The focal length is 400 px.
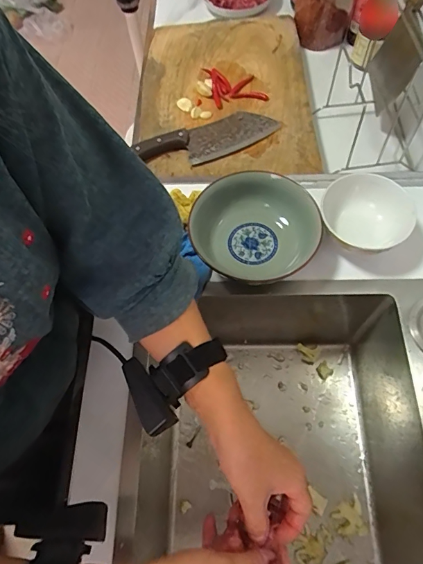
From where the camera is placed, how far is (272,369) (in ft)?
2.160

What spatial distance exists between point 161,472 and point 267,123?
598mm

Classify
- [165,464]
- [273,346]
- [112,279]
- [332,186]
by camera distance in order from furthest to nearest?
1. [273,346]
2. [165,464]
3. [332,186]
4. [112,279]

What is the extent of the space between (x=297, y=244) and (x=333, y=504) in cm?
37.3

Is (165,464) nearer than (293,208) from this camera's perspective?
No

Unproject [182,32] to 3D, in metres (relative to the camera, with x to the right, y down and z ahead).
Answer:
(-0.060, -0.515, 0.822)

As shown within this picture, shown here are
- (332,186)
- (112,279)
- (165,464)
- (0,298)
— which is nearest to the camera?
(0,298)

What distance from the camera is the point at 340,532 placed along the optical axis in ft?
1.804

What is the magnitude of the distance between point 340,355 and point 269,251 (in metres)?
0.252

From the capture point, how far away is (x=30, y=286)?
0.922ft

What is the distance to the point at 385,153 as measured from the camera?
69.9 cm

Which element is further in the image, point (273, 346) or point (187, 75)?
point (187, 75)

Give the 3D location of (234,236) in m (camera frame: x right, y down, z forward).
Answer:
(0.030, -0.061, 0.532)

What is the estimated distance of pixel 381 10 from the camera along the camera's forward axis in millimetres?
728

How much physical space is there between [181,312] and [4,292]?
0.143 meters

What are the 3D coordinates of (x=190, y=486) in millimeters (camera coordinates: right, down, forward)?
(-32, 307, 595)

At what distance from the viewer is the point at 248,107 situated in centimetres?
73.3

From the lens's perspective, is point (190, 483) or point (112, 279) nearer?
point (112, 279)

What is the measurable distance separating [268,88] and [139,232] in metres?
0.537

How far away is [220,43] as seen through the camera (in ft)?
2.650

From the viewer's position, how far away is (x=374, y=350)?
0.676 m

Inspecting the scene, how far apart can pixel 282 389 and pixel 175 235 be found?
0.401 m

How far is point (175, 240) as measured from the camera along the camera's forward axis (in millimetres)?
337
